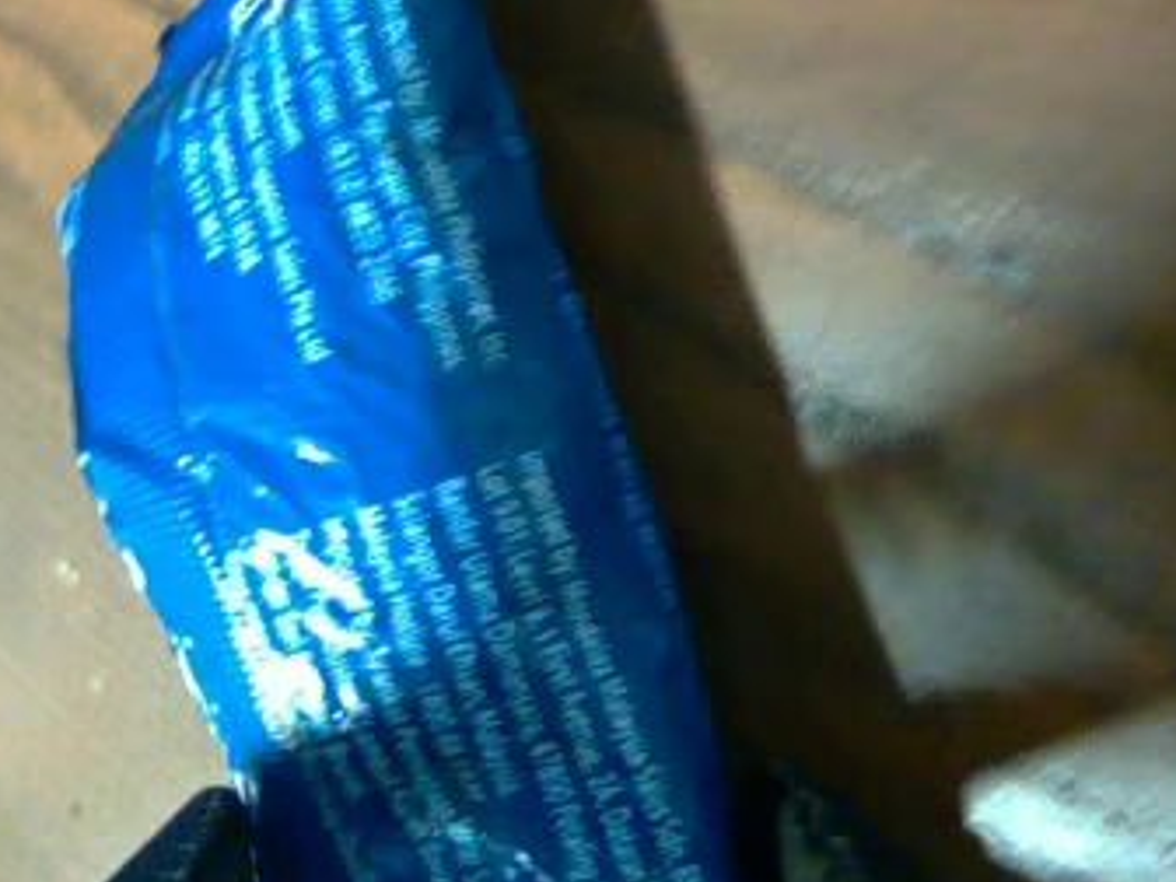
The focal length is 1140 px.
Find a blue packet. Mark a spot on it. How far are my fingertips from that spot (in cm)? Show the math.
Where the fingertips would meet: at (473, 870), depth ≈ 9.5 cm
Blue packet: at (358, 460), depth ≈ 7.9 cm
Ahead = object depth − fingertip depth = 7.9 − 9.5 = -1.6 cm
Right of the fingertips ≈ -0.8 cm
Down from the fingertips ≈ -3.4 cm
Distance = √(ahead² + right² + down²) = √((-1.6)² + (-0.8)² + (-3.4)²) = 3.8 cm
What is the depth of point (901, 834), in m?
0.089
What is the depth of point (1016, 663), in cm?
8.0
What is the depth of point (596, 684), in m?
0.078
